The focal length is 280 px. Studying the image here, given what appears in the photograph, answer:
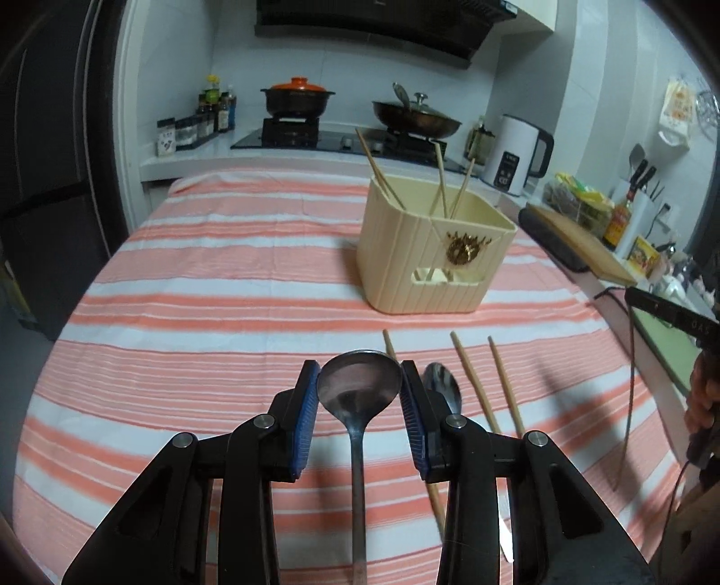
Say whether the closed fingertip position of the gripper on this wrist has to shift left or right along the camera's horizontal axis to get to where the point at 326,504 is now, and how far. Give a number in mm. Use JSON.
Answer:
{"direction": "left", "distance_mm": 22}

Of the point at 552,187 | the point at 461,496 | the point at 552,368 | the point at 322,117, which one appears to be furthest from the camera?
the point at 322,117

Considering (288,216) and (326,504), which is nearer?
(326,504)

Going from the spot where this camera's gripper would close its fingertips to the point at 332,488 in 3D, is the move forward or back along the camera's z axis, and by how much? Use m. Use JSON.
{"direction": "forward", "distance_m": 0.036}

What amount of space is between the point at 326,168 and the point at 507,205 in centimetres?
50.9

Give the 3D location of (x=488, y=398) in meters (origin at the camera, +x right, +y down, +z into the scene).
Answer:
(0.133, 0.102, 0.247)

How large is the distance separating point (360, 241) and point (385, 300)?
0.10m

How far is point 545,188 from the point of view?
78.7 cm

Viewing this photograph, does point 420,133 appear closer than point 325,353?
No

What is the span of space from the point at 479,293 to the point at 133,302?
426 millimetres

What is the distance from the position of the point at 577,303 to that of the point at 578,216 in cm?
51.7

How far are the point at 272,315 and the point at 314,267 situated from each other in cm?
10.0

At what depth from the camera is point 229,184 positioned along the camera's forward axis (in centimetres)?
53.7

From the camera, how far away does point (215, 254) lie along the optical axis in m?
0.35

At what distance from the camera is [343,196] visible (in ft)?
1.86

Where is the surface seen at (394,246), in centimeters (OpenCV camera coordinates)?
(3.6, -5.0, 26.5)

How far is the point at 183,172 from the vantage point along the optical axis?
21.59 inches

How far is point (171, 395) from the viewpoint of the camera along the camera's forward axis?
192mm

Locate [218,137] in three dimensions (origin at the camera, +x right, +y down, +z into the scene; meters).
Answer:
(-0.486, -0.561, 0.768)

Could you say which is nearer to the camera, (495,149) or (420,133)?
(495,149)

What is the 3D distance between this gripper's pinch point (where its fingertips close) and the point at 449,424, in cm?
6.3

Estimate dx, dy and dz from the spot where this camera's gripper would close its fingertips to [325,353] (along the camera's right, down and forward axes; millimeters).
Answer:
(-31, 18, 131)

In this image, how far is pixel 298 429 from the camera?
75mm

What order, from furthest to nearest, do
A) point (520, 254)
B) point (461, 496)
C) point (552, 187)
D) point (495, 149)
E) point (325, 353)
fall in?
point (552, 187) > point (495, 149) > point (520, 254) > point (325, 353) > point (461, 496)

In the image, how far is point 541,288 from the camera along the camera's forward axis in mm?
422

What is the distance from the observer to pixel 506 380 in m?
0.26

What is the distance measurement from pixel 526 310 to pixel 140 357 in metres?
0.50
